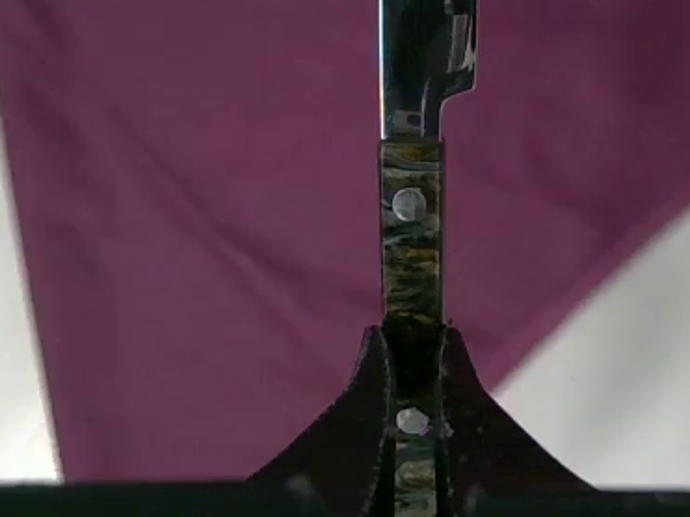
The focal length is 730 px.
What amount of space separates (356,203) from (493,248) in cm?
5.2

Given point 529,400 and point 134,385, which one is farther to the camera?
point 134,385

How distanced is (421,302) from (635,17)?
0.470ft

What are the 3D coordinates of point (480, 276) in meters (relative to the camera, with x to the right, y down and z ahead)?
(0.049, 0.006, 0.257)

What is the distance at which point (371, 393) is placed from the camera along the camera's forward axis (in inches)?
4.00

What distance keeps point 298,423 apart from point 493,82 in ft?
0.50

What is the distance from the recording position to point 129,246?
29.5cm

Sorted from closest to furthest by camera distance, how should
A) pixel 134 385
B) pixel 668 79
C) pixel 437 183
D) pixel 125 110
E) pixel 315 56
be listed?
pixel 437 183, pixel 668 79, pixel 315 56, pixel 125 110, pixel 134 385

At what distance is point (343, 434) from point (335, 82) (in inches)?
7.31

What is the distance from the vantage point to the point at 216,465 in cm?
31.2

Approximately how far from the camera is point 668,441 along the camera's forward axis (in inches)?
10.00

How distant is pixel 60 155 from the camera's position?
11.56 inches

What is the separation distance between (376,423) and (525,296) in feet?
0.57

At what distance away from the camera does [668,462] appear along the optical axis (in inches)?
10.09

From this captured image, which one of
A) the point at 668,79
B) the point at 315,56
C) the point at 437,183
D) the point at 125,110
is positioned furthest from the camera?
the point at 125,110

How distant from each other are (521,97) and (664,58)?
4.7 centimetres

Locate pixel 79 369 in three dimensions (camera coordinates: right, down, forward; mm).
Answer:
(-110, 46, 319)

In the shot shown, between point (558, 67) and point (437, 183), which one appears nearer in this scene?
point (437, 183)

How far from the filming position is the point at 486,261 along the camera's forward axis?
0.26 meters

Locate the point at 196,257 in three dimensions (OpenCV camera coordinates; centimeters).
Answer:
(-5.6, -0.1, 28.8)

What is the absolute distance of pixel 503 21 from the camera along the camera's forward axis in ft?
0.76

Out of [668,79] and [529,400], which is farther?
[529,400]

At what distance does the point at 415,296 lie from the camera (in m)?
0.14
